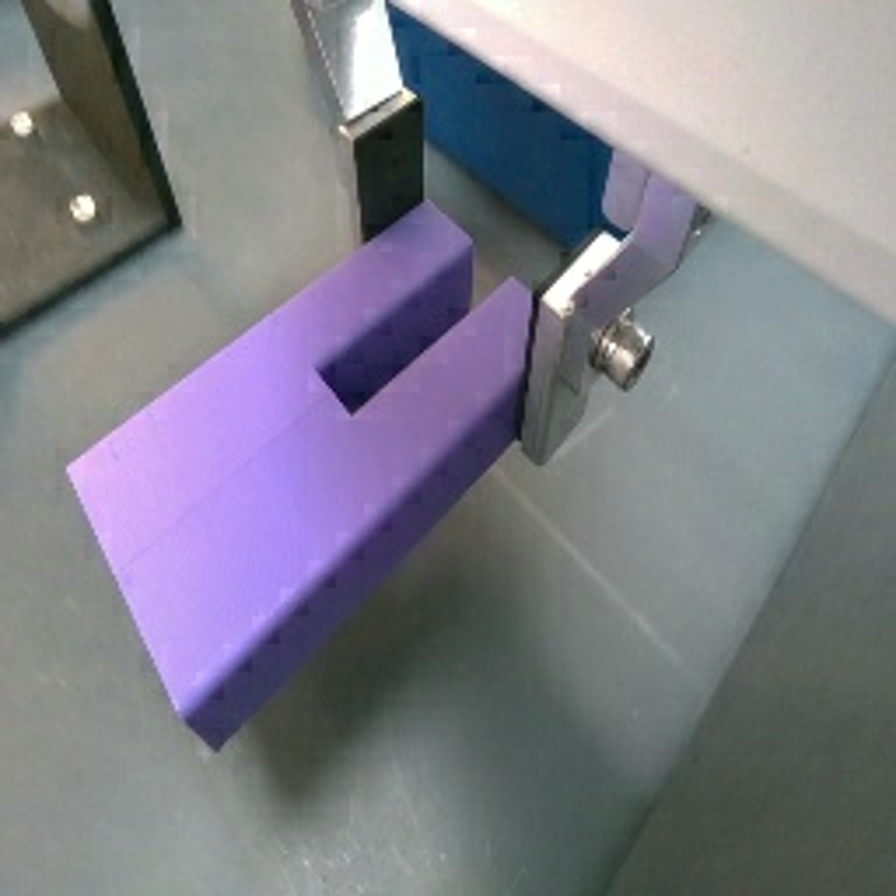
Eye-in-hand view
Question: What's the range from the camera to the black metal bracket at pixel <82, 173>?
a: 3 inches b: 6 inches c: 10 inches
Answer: c

